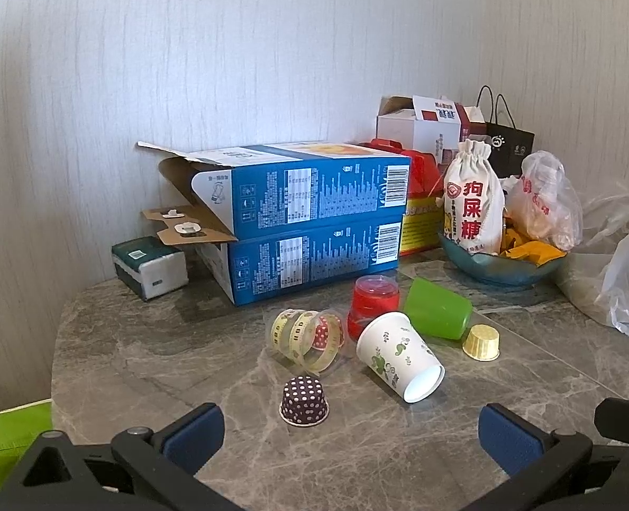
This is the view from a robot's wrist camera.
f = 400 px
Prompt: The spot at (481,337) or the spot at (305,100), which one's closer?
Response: The spot at (481,337).

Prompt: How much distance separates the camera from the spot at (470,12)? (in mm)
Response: ~907 mm.

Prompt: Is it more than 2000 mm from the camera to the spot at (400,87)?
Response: No.

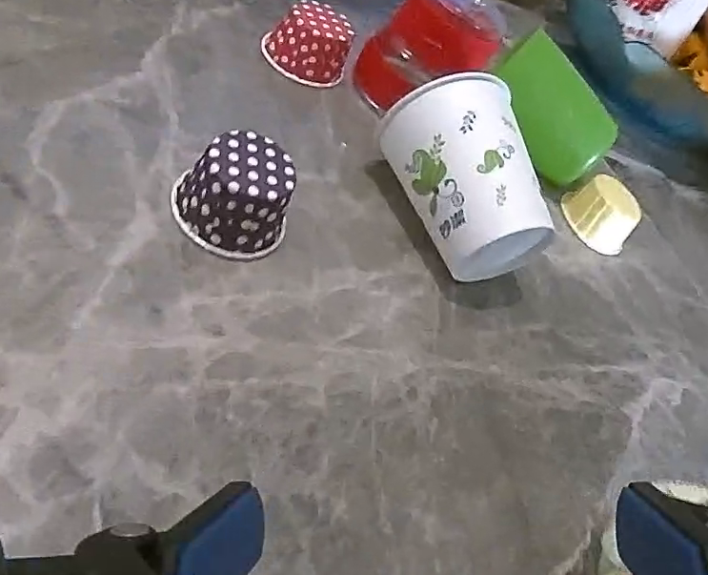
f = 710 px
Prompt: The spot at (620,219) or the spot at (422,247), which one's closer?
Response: The spot at (422,247).

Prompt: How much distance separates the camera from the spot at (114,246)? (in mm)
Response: ~247 mm.

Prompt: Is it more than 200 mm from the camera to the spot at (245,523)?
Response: No.

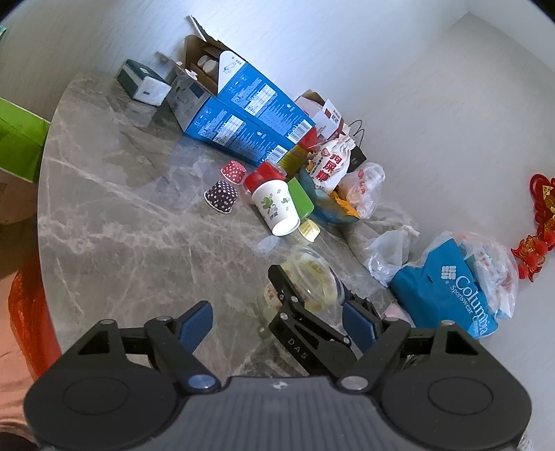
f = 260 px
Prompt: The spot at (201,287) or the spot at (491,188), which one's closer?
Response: The spot at (201,287).

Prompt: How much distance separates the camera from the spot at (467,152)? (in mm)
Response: ~832 mm.

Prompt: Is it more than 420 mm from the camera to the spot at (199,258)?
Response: No.

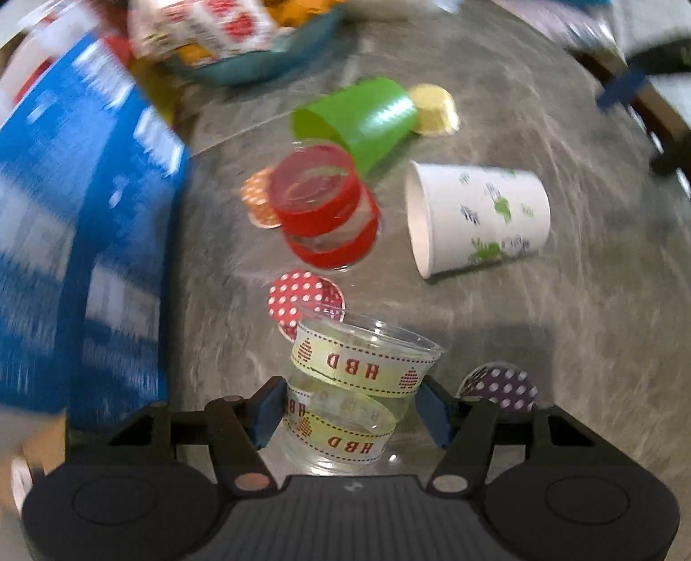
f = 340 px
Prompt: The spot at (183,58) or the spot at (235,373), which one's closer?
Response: The spot at (235,373).

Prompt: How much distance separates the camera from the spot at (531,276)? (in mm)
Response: ~200 mm.

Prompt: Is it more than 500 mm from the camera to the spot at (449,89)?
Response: No.

